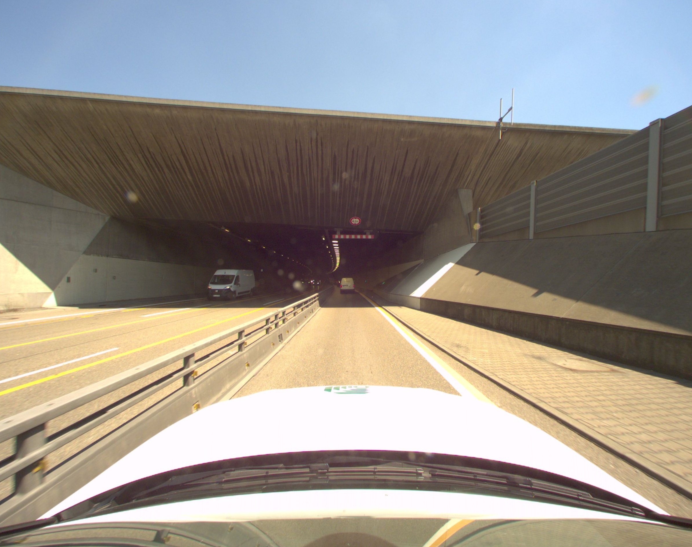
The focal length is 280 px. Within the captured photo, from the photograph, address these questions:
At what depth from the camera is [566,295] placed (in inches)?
278

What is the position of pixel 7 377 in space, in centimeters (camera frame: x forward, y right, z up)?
(453, -560, -170)

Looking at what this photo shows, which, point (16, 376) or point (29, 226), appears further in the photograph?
point (29, 226)

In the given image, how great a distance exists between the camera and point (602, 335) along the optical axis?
226 inches

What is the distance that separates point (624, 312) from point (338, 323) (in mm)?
7392

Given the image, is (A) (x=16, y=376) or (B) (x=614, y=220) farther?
(B) (x=614, y=220)

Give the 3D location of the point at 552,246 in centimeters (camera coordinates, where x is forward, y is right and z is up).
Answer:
(933, 681, 87)

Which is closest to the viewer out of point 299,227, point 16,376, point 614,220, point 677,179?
point 16,376

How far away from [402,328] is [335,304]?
9.17 meters

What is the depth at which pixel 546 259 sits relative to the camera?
29.3 feet

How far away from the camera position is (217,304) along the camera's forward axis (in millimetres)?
18573

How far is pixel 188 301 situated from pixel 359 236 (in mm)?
14037

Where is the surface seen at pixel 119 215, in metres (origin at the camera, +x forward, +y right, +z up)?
(18.56, -15.13, 3.78)

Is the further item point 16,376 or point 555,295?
point 555,295

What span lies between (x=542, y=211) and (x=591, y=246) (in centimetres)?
318

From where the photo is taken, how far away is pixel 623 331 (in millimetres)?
5377

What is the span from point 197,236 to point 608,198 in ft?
90.7

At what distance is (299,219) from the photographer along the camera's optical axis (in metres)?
18.9

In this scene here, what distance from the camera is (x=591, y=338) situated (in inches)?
235

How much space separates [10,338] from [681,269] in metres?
16.3

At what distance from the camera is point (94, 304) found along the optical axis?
17.7 metres

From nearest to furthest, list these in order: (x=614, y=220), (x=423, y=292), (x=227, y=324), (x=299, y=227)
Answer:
(x=614, y=220) < (x=227, y=324) < (x=423, y=292) < (x=299, y=227)

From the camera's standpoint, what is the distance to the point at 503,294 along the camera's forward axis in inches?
361
